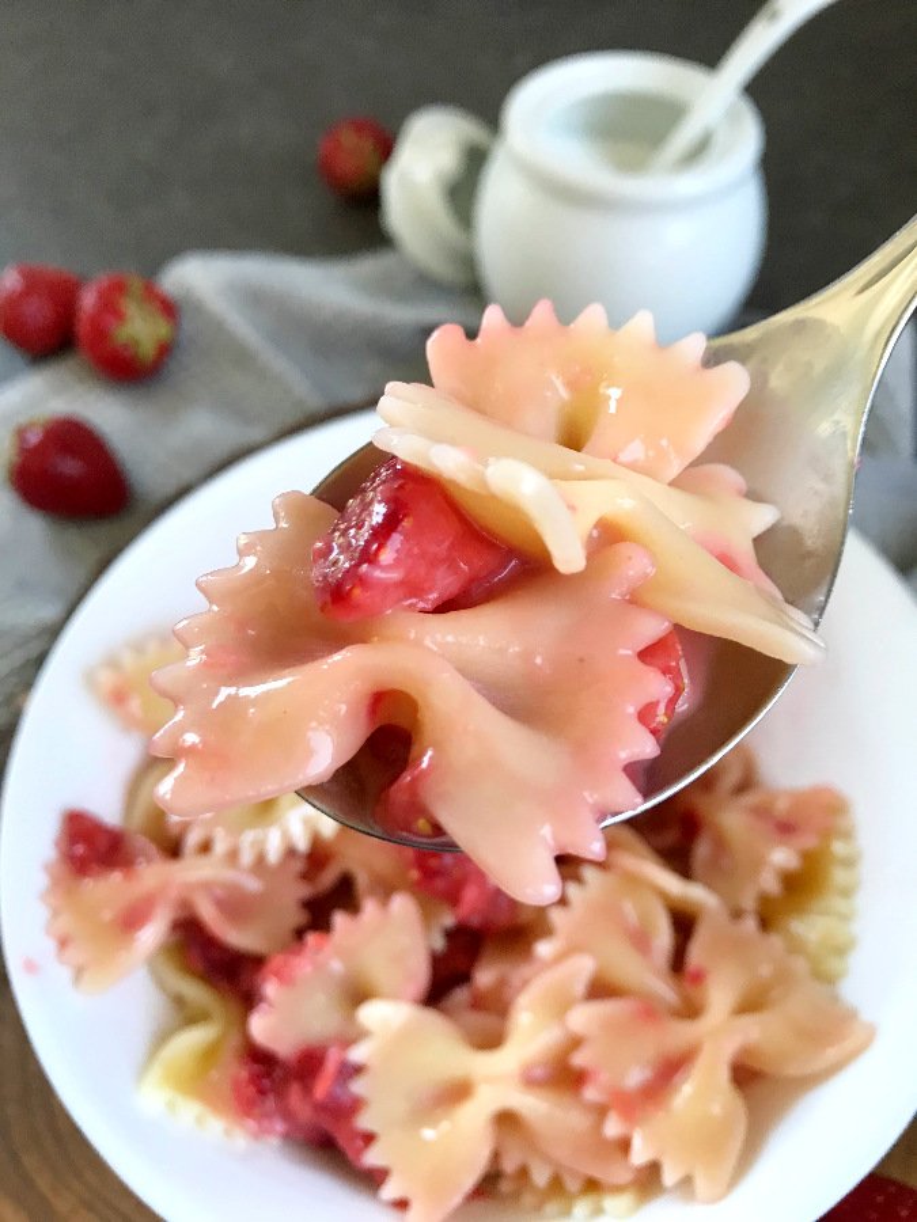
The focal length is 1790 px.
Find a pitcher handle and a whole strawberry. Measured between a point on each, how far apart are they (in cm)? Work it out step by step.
Pitcher handle: at (435, 190), depth ≈ 47.9 cm
Whole strawberry: at (65, 469), depth ≈ 44.7 cm
Difference across the image ≈ 12.0 cm
Depth difference = 47.9 - 44.7 = 3.2 cm
Total distance = sqrt(difference across the image^2 + depth difference^2) = sqrt(12.0^2 + 3.2^2) = 12.4 cm
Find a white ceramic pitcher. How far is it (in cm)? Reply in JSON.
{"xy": [586, 196], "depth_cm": 41.6}
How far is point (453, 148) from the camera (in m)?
0.474
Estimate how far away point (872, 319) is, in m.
0.342
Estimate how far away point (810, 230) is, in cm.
51.7
